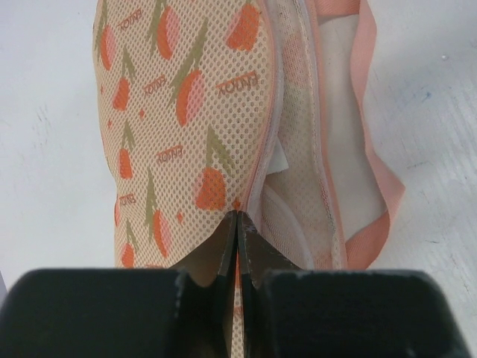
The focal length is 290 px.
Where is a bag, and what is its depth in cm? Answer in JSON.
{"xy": [211, 89], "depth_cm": 14.7}
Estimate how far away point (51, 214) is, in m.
0.36
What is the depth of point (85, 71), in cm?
28.5
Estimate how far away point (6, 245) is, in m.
0.44
